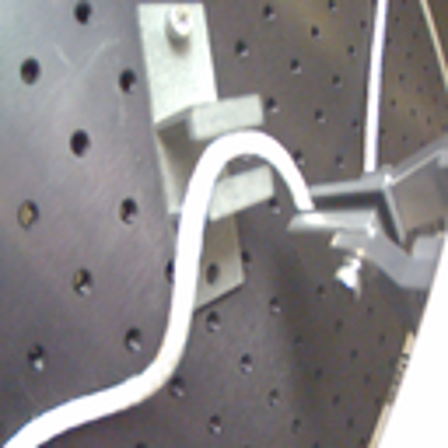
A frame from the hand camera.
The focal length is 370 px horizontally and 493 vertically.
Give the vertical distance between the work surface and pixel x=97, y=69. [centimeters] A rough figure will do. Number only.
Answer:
0
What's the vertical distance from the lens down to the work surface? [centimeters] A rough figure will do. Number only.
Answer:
12
